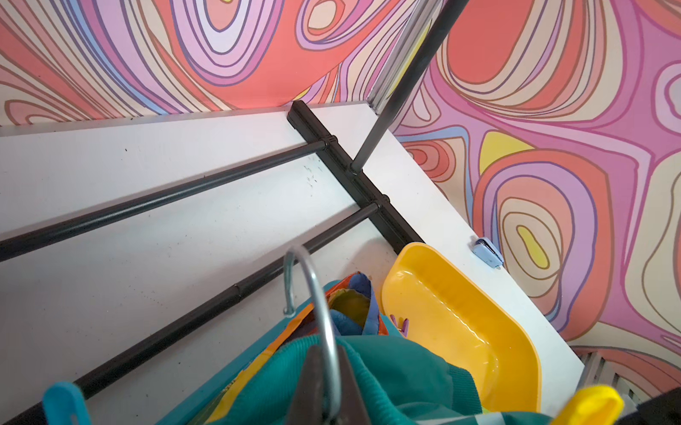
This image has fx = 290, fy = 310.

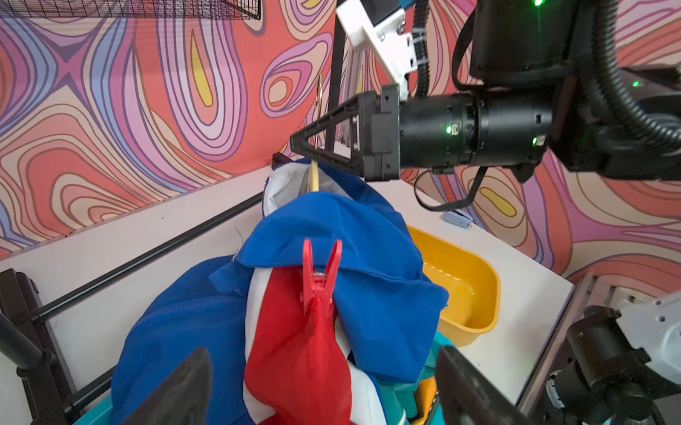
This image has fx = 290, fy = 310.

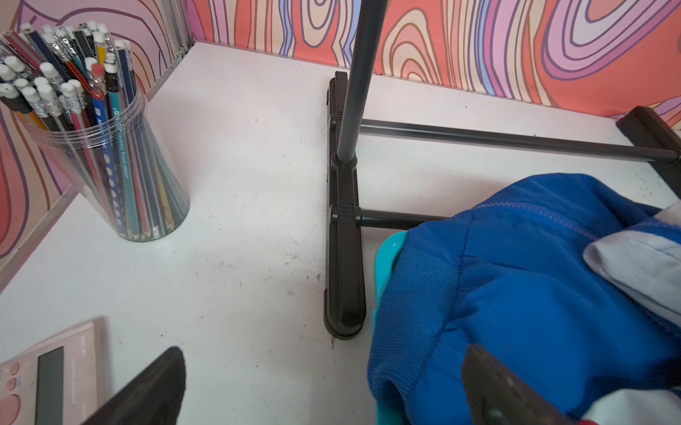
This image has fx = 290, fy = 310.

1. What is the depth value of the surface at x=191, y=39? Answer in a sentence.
The distance between the camera and the surface at x=191, y=39 comes out to 55.6 cm.
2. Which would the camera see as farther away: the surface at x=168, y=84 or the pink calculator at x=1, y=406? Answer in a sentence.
Comparing the pink calculator at x=1, y=406 and the surface at x=168, y=84, the more distant object is the surface at x=168, y=84.
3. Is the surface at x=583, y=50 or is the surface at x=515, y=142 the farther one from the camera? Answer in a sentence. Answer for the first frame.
Comparing the surface at x=583, y=50 with the surface at x=515, y=142, the object at greater depth is the surface at x=515, y=142.
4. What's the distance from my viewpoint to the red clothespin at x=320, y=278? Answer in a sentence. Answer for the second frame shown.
The z-distance from the camera to the red clothespin at x=320, y=278 is 20.1 cm.
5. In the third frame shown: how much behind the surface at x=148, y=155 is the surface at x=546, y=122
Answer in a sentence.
From the viewpoint, the surface at x=546, y=122 is farther than the surface at x=148, y=155 by approximately 30.8 cm.
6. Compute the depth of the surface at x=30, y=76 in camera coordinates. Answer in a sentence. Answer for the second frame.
The surface at x=30, y=76 sits 43.0 cm from the camera.
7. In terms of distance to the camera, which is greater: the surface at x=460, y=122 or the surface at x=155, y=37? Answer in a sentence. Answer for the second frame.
In terms of distance to the camera, between the surface at x=460, y=122 and the surface at x=155, y=37 the larger belongs to the surface at x=155, y=37.
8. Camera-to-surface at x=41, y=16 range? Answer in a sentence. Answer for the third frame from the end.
As far as I can tell, the surface at x=41, y=16 is 31.8 cm from the camera.
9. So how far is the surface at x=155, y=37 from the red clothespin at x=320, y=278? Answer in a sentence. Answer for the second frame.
The segment joining the surface at x=155, y=37 and the red clothespin at x=320, y=278 has a length of 59.7 cm.
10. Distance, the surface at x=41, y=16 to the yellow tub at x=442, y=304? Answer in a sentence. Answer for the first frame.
The straight-line distance between the surface at x=41, y=16 and the yellow tub at x=442, y=304 is 67.1 cm.
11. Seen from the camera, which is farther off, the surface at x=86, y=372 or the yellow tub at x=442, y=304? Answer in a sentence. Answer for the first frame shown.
Of the two, the surface at x=86, y=372 and the yellow tub at x=442, y=304, the farther is the yellow tub at x=442, y=304.
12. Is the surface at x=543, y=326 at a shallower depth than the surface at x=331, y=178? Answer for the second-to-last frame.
No
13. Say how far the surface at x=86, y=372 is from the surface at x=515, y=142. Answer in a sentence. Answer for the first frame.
In the real scene, the surface at x=86, y=372 and the surface at x=515, y=142 are separated by 75.2 cm, point to point.
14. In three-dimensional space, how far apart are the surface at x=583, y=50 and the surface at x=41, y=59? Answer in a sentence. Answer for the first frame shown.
The surface at x=583, y=50 and the surface at x=41, y=59 sit about 81.8 cm from each other.
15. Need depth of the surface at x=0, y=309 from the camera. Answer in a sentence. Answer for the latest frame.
From the lens, the surface at x=0, y=309 is about 24.9 cm away.
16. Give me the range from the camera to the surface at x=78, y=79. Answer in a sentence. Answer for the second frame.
Seen from the camera, the surface at x=78, y=79 lies at a depth of 47.3 cm.
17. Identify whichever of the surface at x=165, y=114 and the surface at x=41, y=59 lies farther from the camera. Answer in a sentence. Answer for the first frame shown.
Of the two, the surface at x=165, y=114 and the surface at x=41, y=59, the farther is the surface at x=165, y=114.
